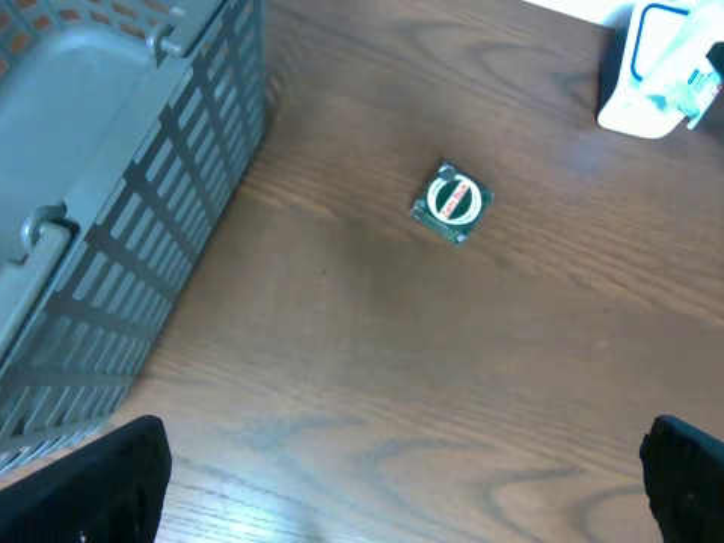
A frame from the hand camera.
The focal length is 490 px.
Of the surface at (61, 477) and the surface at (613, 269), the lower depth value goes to the surface at (61, 477).
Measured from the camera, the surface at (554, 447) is 18 inches away.
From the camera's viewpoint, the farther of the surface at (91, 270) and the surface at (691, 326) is the surface at (691, 326).
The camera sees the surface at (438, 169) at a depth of 21 inches.
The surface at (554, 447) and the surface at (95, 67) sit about 23 inches from each other.
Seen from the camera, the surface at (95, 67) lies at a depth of 20 inches.
